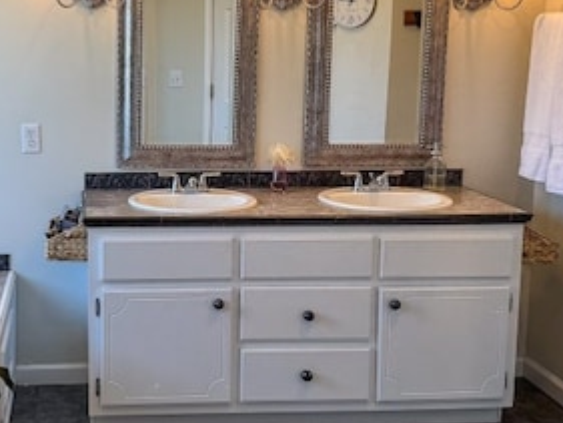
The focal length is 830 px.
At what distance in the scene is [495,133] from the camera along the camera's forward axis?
366 centimetres

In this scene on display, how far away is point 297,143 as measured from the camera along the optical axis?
348cm

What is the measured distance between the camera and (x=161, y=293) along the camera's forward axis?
2914 millimetres

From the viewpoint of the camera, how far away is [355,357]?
3122 millimetres

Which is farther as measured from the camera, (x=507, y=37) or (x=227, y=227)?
(x=507, y=37)

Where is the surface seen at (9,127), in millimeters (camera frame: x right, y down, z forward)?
(-1084, -334, 3196)

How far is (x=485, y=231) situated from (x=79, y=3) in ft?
5.71

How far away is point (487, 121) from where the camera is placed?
12.0 feet

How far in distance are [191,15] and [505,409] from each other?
6.45 ft

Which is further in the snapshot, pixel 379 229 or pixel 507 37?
pixel 507 37

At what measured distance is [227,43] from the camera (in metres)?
3.32

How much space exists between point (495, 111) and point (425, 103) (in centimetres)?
32

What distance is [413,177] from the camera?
11.8ft

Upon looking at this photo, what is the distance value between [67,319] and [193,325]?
0.74 m

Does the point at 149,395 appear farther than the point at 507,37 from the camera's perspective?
No

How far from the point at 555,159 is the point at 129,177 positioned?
1.62 metres

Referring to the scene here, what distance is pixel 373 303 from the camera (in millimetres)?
3097

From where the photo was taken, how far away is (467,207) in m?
3.22

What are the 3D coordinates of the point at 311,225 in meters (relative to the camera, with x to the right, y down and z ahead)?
(0.10, 0.05, 2.99)

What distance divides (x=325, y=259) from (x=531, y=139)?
1.04m

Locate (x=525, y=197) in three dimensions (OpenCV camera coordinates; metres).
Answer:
(1.02, -0.07, 3.76)
